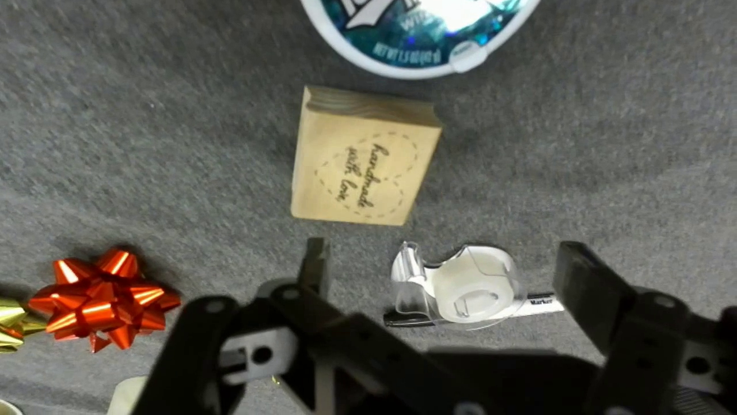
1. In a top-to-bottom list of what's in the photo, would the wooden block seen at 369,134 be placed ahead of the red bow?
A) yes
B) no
A
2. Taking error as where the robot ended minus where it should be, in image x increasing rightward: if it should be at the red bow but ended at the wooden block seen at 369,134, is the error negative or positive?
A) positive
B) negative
A
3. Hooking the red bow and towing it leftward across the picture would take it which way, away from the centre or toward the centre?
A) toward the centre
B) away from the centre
B
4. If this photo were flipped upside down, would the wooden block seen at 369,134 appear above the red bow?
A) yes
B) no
B
